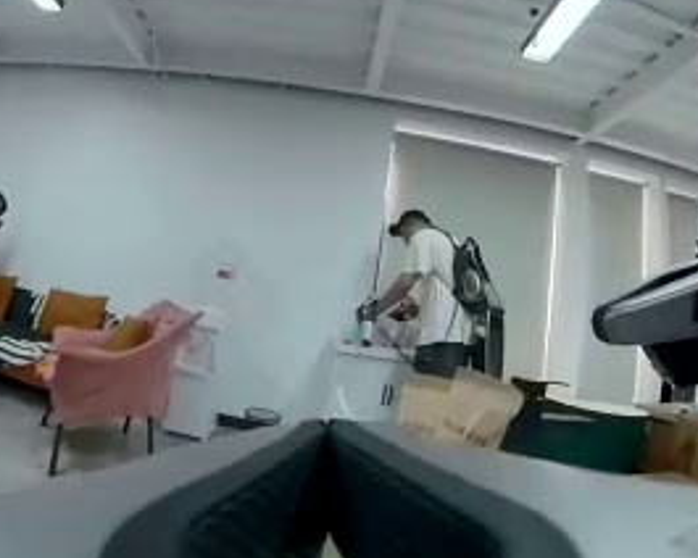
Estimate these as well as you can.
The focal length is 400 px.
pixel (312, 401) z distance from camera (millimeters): 2878
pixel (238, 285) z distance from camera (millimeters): 2851
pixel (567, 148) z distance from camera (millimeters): 3356
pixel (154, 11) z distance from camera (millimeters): 2367
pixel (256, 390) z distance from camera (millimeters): 2838
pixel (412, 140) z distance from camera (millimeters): 3224
